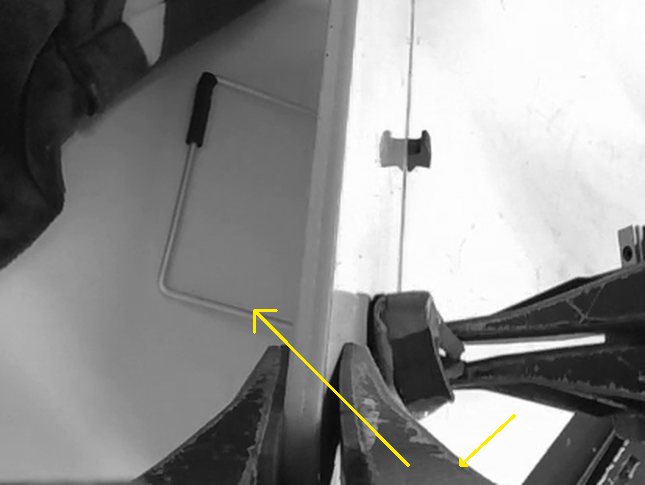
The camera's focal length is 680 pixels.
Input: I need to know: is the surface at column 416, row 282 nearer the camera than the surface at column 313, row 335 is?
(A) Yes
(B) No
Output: (B) No
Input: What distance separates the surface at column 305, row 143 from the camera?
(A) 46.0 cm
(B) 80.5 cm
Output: (A) 46.0 cm
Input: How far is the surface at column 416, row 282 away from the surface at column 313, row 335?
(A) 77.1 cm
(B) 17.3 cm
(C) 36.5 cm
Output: (C) 36.5 cm
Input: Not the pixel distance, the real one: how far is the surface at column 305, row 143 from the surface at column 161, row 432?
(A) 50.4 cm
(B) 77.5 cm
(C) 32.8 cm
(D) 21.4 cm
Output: (D) 21.4 cm
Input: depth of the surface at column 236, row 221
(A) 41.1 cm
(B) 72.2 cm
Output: (A) 41.1 cm
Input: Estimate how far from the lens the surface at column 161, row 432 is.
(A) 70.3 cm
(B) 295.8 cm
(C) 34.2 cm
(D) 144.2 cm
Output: (C) 34.2 cm
